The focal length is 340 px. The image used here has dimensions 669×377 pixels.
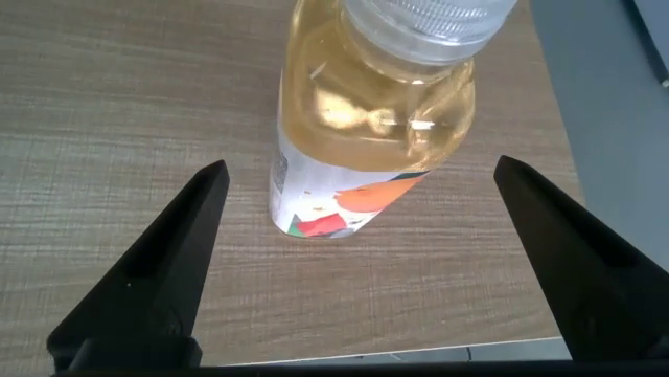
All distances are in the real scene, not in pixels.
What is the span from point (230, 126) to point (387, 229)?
0.13m

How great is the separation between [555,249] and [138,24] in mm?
281

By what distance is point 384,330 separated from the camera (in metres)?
0.21

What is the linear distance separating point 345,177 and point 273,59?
18.5 centimetres

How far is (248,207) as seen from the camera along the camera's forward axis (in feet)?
0.71

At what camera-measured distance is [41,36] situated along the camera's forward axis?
22.2cm

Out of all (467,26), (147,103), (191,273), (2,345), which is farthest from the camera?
(147,103)

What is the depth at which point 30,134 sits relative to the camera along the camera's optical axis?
0.20 m

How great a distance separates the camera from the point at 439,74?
8.3 cm

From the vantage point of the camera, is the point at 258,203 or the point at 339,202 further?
the point at 258,203

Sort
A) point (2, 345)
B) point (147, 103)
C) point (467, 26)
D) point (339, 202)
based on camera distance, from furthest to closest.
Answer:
point (147, 103), point (2, 345), point (339, 202), point (467, 26)

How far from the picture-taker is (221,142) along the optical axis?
226 mm

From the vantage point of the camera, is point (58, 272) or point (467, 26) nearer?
point (467, 26)

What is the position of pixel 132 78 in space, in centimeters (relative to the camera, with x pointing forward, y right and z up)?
(22.6, -13.6, 7.2)

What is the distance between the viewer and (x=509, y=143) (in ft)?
0.92

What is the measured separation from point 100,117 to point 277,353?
182 mm

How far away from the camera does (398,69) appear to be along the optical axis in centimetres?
8.1

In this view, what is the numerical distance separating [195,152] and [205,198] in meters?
0.14

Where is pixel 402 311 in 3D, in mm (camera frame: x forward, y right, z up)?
(218, 44, -80)

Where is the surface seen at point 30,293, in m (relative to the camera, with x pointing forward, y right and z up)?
(0.178, -0.161, -0.057)

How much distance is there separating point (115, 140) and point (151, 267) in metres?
0.17

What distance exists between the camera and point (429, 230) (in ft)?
0.78
